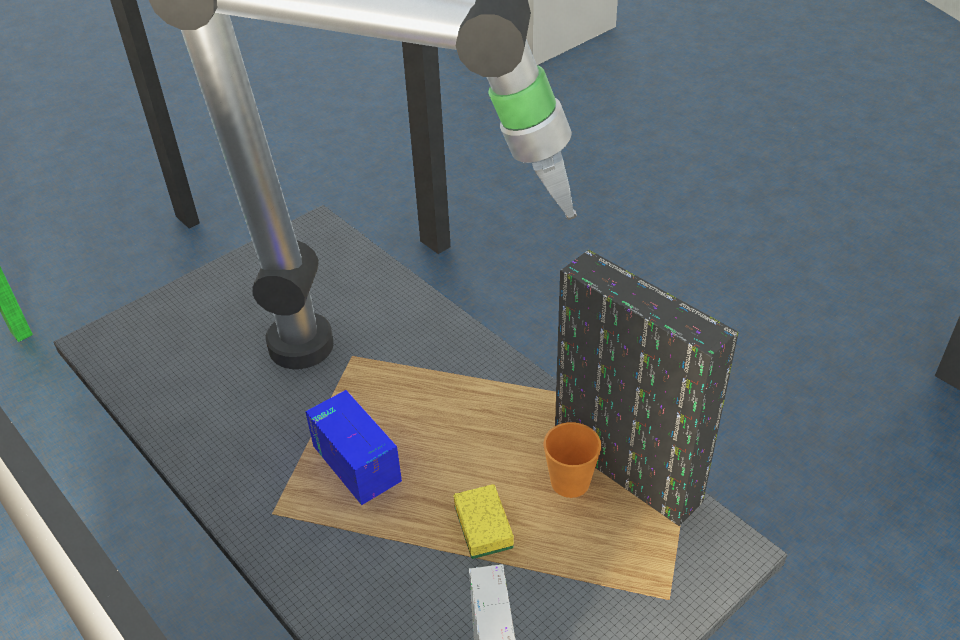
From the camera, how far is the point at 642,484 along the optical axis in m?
1.287

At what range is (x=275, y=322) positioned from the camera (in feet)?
5.038

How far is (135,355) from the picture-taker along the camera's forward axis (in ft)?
5.057

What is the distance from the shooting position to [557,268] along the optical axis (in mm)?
2957

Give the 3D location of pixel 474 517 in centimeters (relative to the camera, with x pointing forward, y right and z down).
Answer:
(126.4, -0.7, 25.4)

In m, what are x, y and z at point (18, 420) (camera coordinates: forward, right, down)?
(2.577, -1.210, 0.264)

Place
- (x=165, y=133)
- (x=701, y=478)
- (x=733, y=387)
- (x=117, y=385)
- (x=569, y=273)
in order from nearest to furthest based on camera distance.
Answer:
(x=569, y=273), (x=701, y=478), (x=117, y=385), (x=733, y=387), (x=165, y=133)

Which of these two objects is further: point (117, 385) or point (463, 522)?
point (117, 385)

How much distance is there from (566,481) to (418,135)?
167.9 centimetres

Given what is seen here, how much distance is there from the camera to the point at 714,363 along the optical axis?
108.0 cm

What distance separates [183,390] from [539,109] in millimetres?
706

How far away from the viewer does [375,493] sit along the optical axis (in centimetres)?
132.1

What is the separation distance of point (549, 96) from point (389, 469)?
527mm

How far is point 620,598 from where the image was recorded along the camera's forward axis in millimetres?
1206

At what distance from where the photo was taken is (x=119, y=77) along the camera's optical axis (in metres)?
3.885

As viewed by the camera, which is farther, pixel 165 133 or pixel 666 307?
pixel 165 133

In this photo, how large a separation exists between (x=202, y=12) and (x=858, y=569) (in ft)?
5.936
